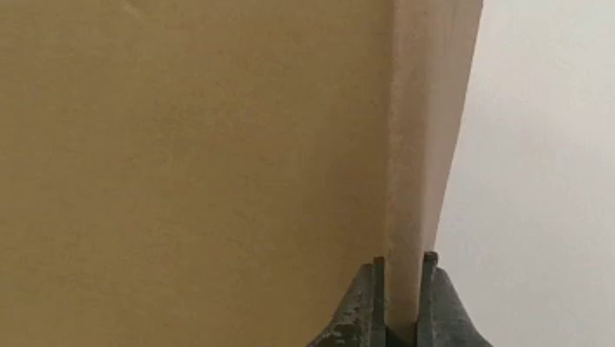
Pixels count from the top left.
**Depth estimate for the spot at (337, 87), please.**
around 180mm

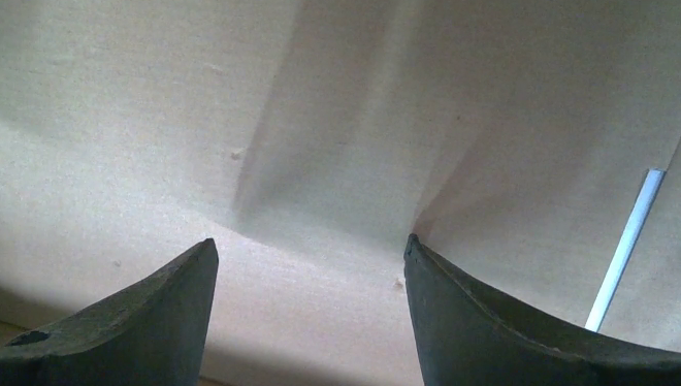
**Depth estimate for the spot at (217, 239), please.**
around 158mm

